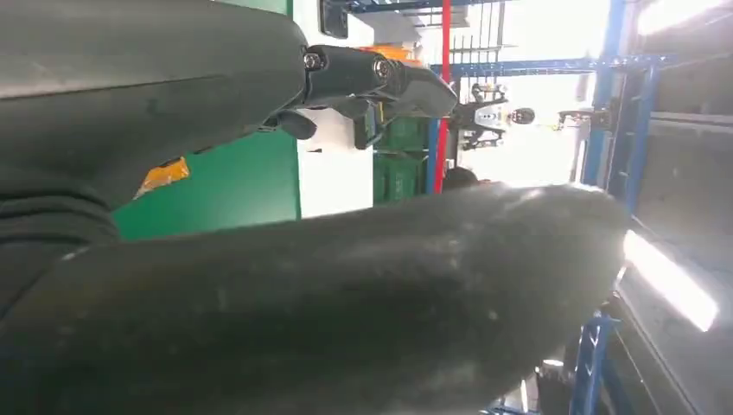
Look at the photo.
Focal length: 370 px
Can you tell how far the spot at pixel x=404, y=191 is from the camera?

approximately 259 cm

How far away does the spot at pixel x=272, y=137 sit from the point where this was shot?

approximately 76 cm

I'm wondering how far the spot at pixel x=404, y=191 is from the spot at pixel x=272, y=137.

approximately 189 cm

